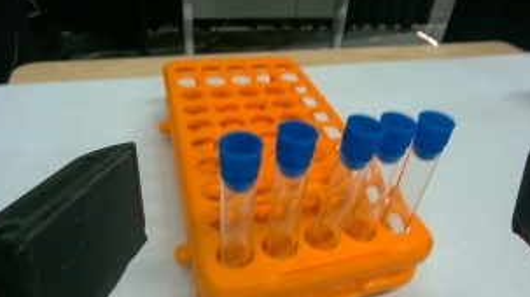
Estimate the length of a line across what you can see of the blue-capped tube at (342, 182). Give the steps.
True size: about 1.3 cm
Opposite edges: (331, 178), (359, 188)
Size in the image = sqrt((359 - 331)^2 + (188 - 178)^2) = 30 px
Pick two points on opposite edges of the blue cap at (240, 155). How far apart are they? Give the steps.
True size: about 2.3 cm
Opposite edges: (240, 131), (240, 191)
Size in the image = 191 - 131 = 60 px
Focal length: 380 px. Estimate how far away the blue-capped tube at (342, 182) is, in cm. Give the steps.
Depth = focal length * true size / size in the image = 380 * 1.3 / 30 = 16.5 cm
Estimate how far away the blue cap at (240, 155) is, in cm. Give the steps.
Depth = focal length * true size / size in the image = 380 * 2.3 / 60 = 14.6 cm
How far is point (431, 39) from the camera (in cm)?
251.1
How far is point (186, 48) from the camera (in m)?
1.717
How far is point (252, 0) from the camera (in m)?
1.747
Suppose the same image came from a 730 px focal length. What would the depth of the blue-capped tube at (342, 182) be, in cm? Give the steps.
Depth = focal length * true size / size in the image = 730 * 1.3 / 30 = 31.6 cm
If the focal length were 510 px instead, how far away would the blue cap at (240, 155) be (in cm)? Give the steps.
Depth = focal length * true size / size in the image = 510 * 2.3 / 60 = 19.6 cm
